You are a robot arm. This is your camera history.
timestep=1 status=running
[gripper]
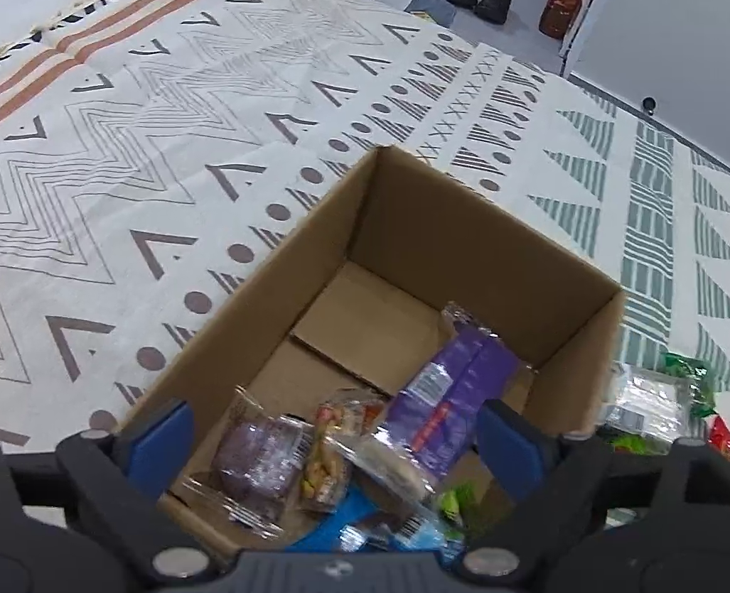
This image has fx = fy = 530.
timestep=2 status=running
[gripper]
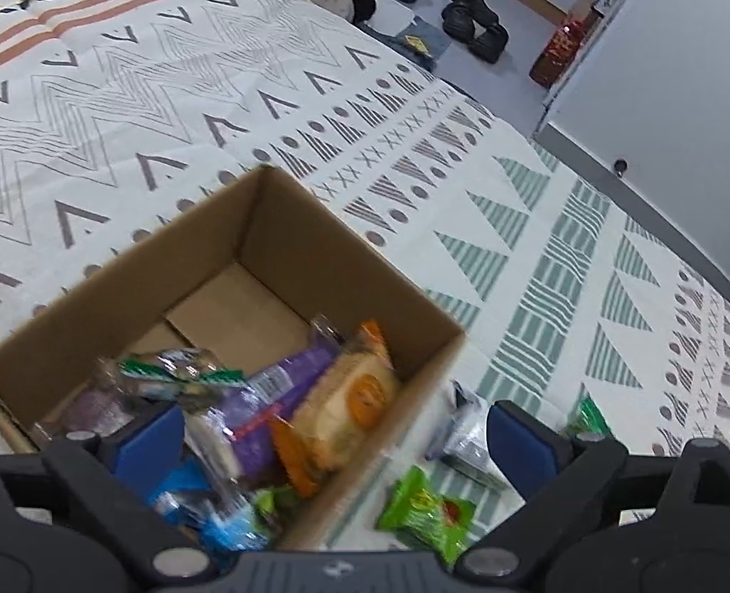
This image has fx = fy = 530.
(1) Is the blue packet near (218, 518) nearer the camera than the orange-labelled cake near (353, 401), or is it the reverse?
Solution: Closer: the blue packet
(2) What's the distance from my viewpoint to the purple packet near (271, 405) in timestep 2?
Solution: 262mm or so.
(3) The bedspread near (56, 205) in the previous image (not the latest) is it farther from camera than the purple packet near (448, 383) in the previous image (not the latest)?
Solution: yes
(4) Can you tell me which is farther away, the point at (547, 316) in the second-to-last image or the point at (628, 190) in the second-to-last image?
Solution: That's the point at (628, 190) in the second-to-last image.
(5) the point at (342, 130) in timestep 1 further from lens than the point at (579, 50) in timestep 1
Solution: no
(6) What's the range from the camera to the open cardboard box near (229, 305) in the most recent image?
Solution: Depth: 328mm.
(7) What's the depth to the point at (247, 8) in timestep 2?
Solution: About 566mm.
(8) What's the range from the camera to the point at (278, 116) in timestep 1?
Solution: It's 413mm away.
